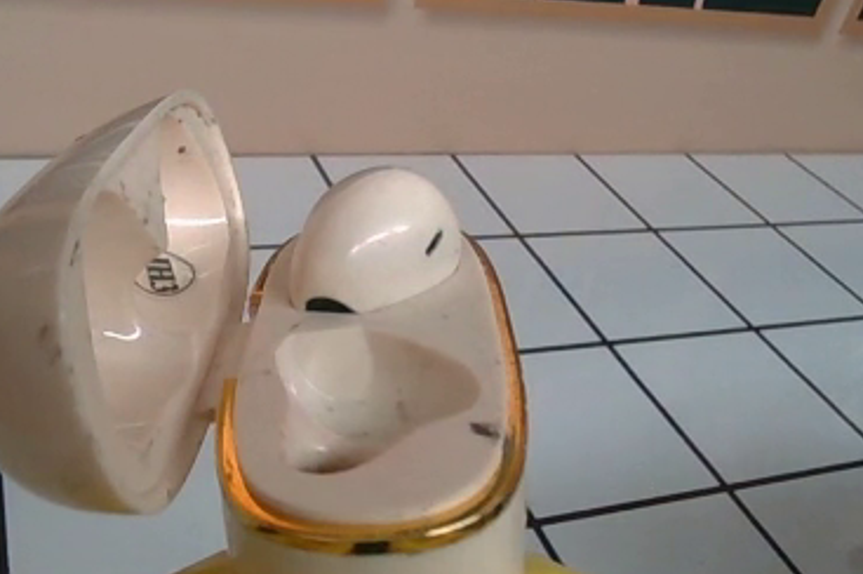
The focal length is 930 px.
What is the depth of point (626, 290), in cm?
52.9
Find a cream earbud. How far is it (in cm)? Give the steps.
Pixel: (379, 243)
Edge pixels: (299, 239), (459, 239)
Size in the image = 459 - 299 = 160 px
Physical size ~ 1.5 cm
Depth = focal length * physical size / size in the image = 930 * 1.5 / 160 = 8.7 cm
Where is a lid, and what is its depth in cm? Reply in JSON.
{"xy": [97, 302], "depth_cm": 8.2}
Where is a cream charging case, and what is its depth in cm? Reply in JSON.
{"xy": [372, 429], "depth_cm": 7.4}
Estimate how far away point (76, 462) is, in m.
0.075
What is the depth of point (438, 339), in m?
0.077
